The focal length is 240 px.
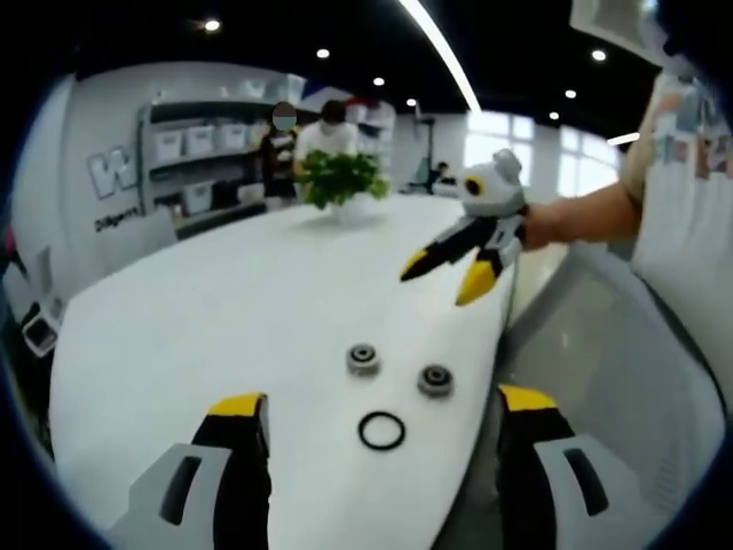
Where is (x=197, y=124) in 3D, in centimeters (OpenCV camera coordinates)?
(-185.6, -163.3, 161.8)

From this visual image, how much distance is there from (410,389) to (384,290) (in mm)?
232

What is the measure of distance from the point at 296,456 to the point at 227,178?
3.014m

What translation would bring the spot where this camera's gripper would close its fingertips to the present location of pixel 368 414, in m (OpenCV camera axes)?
(-0.011, 0.080, 0.111)

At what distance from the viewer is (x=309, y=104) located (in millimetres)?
2766

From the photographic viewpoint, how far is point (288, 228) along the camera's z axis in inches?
35.05

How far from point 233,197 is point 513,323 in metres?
2.523

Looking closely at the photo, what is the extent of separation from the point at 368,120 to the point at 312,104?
1.088 metres

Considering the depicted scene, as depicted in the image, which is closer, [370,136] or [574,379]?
[574,379]

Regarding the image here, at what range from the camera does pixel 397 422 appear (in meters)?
0.218

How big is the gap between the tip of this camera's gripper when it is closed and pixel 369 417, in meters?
0.135

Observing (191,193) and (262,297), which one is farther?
(191,193)

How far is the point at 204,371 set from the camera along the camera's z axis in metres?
0.254

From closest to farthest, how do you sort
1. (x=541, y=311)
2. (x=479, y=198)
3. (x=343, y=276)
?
1. (x=479, y=198)
2. (x=541, y=311)
3. (x=343, y=276)

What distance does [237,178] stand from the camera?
7.849 ft

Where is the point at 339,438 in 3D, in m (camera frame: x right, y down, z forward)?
(-0.035, 0.154, 0.201)

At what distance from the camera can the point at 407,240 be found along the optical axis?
0.759 m

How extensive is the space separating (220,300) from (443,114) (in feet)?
17.965

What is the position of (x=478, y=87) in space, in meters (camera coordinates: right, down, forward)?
(2.002, -3.778, 3.316)

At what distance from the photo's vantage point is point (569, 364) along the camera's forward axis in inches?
7.41

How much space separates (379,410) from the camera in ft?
0.758

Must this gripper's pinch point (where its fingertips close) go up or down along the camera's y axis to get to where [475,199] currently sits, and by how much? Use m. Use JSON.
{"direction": "up", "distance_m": 0.155}

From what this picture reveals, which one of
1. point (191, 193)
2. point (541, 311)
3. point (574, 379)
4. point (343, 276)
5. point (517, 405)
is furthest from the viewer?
point (191, 193)

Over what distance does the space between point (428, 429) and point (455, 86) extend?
18.712 feet

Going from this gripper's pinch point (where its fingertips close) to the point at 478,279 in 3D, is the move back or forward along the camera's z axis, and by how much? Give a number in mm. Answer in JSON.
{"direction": "forward", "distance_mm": 96}

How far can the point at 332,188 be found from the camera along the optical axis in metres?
0.844

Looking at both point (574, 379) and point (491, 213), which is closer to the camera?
point (574, 379)
